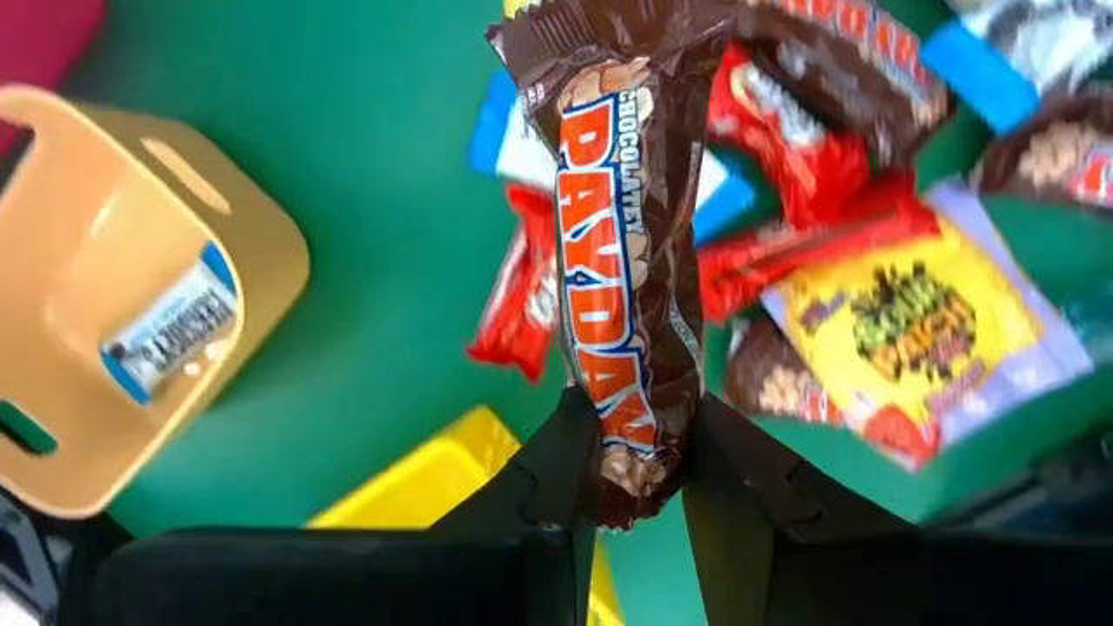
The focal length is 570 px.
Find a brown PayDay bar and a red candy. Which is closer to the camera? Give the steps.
Brown PayDay bar: pixel (613, 59), depth ≈ 8.6 cm
Red candy: pixel (519, 315), depth ≈ 22.1 cm
Comparison: 8.6 < 22.1
Answer: brown PayDay bar
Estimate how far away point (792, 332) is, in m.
0.200
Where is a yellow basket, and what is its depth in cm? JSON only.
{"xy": [419, 484], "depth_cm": 21.6}
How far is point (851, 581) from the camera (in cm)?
4.3
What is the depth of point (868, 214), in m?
0.185
